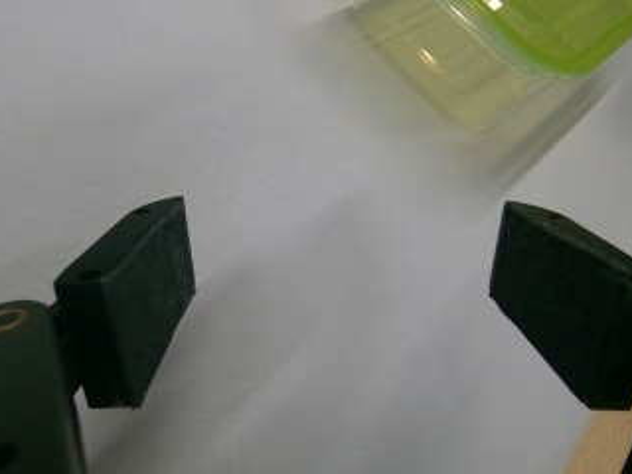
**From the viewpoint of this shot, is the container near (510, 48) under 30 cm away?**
yes

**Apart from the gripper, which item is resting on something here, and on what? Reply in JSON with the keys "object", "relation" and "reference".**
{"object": "plastic container", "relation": "on", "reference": "surface"}

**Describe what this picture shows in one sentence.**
Two dark gripper jaws are held apart over a white surface, with a clear plastic container with a bright green top partly in view at the upper right.

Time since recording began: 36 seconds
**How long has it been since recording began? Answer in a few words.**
36 seconds

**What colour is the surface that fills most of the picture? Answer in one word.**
White

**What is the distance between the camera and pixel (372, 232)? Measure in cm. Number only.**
15.5

